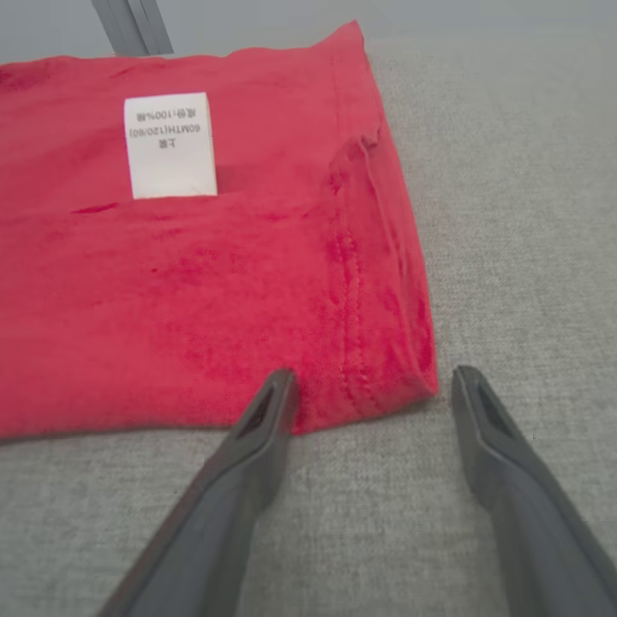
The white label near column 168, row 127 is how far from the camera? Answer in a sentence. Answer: In this image, the depth of the white label near column 168, row 127 is roughly 13.2 centimeters.
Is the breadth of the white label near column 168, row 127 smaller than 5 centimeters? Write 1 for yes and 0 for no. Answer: 1
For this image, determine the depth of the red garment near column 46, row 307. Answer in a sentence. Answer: Seen from the camera, the red garment near column 46, row 307 lies at a depth of 11.7 centimeters.
